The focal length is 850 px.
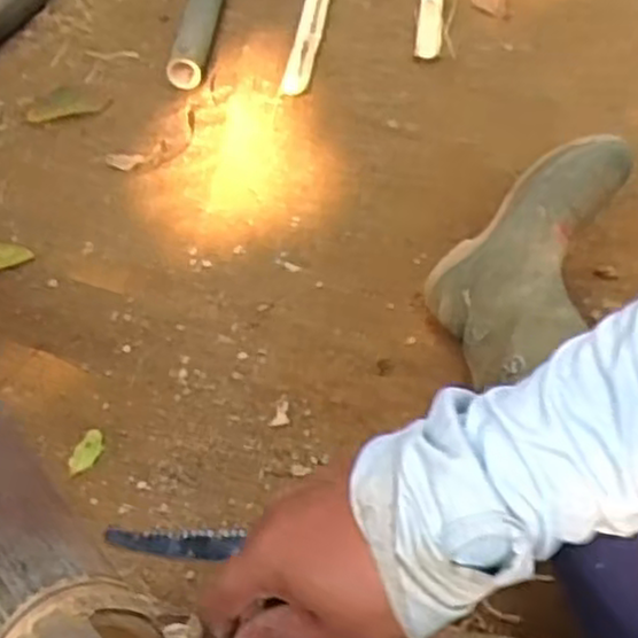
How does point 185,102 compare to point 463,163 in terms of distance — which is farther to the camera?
point 185,102

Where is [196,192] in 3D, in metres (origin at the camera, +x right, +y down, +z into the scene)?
(-0.182, -0.187, 1.262)

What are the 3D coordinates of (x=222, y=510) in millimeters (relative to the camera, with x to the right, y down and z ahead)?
(-97, 192, 835)

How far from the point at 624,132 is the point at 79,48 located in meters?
0.985

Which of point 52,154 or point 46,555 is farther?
point 52,154

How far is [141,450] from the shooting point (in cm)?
89.6

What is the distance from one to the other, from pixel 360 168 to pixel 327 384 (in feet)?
1.407

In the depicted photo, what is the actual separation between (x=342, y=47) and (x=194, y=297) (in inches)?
25.98

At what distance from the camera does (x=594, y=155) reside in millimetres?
948

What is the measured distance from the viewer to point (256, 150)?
132.4 cm

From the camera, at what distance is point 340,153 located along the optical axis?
129.3 centimetres

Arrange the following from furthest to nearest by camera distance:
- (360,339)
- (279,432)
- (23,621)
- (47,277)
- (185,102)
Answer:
1. (185,102)
2. (47,277)
3. (360,339)
4. (279,432)
5. (23,621)

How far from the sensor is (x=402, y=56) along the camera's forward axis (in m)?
1.490

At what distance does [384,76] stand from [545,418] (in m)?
1.201

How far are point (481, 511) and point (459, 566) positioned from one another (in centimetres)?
2.8

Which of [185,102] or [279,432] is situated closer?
[279,432]

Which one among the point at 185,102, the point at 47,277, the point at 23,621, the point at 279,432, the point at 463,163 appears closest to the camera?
the point at 23,621

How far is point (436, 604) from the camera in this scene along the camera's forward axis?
334 millimetres

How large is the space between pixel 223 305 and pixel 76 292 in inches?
8.22

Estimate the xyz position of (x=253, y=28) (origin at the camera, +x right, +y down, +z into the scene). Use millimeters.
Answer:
(-127, -551, 1643)

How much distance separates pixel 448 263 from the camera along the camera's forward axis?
39.97 inches

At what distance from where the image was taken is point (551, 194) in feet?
3.146

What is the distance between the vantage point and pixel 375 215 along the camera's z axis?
1182 mm
